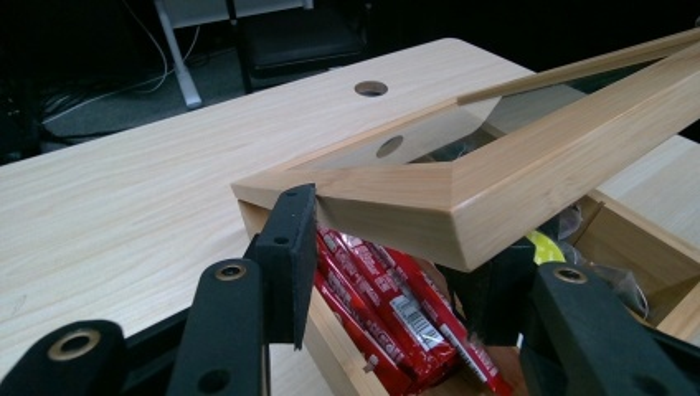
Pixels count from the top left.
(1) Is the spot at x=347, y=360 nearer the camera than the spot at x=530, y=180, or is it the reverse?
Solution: The spot at x=530, y=180.
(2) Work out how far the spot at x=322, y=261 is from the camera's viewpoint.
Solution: 229 millimeters.
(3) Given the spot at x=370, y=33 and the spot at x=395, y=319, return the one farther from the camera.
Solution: The spot at x=370, y=33.
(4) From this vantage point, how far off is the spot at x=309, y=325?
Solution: 206 millimeters.
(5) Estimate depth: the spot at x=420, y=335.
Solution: 197 millimeters.
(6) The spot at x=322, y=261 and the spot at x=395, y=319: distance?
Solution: 58 millimeters.
